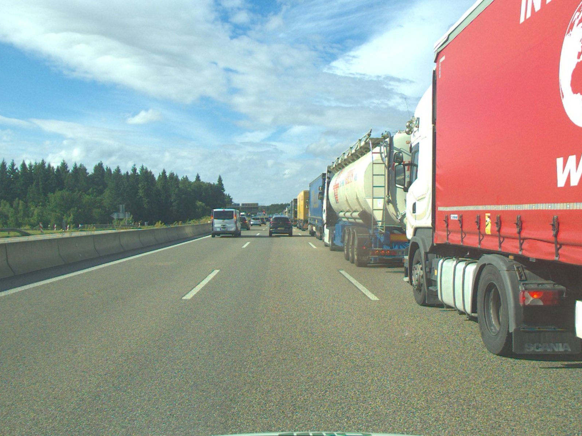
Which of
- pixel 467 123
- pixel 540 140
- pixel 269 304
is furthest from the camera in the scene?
pixel 269 304

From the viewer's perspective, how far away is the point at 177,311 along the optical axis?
9271mm

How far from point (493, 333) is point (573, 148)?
8.59ft

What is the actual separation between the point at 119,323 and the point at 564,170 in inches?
239

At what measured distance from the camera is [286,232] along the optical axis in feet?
143

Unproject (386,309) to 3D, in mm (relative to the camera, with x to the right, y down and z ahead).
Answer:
(1606, 1459, 9871)

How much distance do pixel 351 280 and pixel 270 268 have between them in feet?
12.8

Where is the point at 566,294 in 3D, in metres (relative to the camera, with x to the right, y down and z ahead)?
(2.79, 0.74, 5.93)

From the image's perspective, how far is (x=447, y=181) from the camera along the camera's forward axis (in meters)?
8.52

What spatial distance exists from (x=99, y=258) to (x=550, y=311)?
17729mm

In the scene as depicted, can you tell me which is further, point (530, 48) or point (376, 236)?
point (376, 236)

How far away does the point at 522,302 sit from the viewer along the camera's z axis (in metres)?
5.99

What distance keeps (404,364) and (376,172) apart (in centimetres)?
1053

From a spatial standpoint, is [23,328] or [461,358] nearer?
[461,358]

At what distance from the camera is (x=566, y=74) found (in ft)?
16.5

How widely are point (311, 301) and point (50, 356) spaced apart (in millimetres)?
5145

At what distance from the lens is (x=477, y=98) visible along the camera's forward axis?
7.38 m

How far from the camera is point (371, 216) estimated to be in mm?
17900

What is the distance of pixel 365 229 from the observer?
1809cm

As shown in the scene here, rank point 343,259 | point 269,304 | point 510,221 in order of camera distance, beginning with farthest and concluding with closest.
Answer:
point 343,259 > point 269,304 > point 510,221

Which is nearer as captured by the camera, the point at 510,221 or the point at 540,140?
the point at 540,140

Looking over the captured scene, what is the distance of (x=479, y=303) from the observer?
7286 mm

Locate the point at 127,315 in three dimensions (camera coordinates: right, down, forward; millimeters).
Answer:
(-2497, 1431, 9021)
